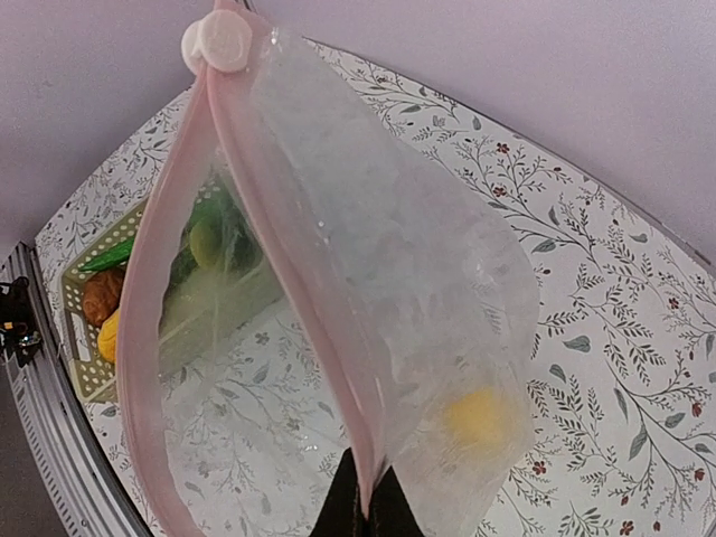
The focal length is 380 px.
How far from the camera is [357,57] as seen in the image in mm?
619

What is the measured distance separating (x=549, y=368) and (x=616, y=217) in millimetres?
216

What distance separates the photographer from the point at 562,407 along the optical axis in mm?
327

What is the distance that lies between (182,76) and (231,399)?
71.0 cm

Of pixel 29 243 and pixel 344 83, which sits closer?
pixel 344 83

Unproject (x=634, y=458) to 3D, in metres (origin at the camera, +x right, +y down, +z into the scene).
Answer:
(0.281, 0.196, 0.284)

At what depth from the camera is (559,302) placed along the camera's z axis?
0.373 m

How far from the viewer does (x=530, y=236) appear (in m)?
0.412

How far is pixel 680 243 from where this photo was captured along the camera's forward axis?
371 millimetres

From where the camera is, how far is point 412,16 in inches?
18.31

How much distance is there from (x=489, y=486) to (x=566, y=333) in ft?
0.572

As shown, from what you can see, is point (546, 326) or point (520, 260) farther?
point (520, 260)

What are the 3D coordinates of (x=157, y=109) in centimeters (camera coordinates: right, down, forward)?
(-45.3, -35.2, 72.2)

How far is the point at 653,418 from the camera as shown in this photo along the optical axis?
0.296 metres

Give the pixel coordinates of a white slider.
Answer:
(218,43)

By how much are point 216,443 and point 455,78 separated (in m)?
0.579

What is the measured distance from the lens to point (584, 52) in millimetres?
323

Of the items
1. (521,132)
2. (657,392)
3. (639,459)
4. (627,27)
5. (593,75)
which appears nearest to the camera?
(627,27)
